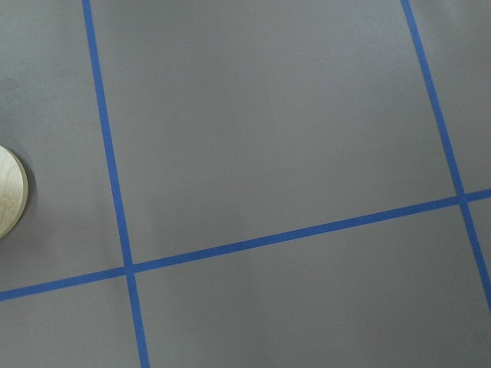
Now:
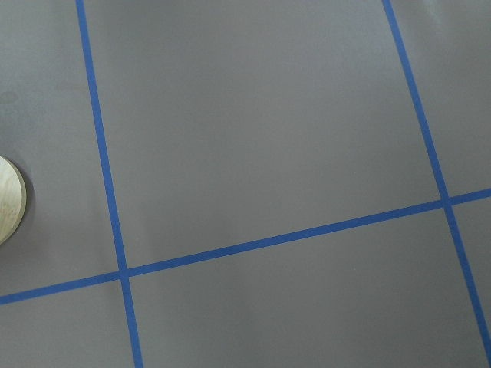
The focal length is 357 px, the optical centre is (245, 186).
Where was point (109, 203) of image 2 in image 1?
[114, 196]
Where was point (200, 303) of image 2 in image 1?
[208, 301]
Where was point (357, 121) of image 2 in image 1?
[372, 114]
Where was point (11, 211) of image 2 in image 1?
[12, 203]
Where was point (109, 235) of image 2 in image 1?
[114, 229]
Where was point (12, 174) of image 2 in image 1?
[13, 164]
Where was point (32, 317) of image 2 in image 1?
[34, 314]
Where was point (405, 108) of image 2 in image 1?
[421, 101]
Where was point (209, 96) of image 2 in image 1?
[219, 86]
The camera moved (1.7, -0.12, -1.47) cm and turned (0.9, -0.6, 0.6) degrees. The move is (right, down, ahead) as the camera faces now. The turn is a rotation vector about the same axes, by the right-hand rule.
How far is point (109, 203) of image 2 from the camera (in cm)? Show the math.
Same point in image 1: (114, 196)
Lens distortion: small
Corrected for the turn = (114, 196) rotated by (-0.9, 0.6, -0.6) degrees = (118, 203)
Parallax in x = 118 - 109 = 9 px, too small to triangulate
Estimated depth: about 44.0 cm
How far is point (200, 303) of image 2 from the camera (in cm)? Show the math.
Same point in image 1: (208, 301)
Lens distortion: small
Corrected for the turn = (208, 301) rotated by (-0.9, 0.6, -0.6) degrees = (213, 307)
Parallax in x = 213 - 200 = 13 px
Pixels from centre = 213 - 245 = -32 px
Depth = (focal length * move right - pixels from centre * move ahead) / parallax = (357 * 1.7 - (-32) * (-1.47)) / 13 = (606.9 - 47.04) / 13 = 559.86 / 13 = 43.1 cm
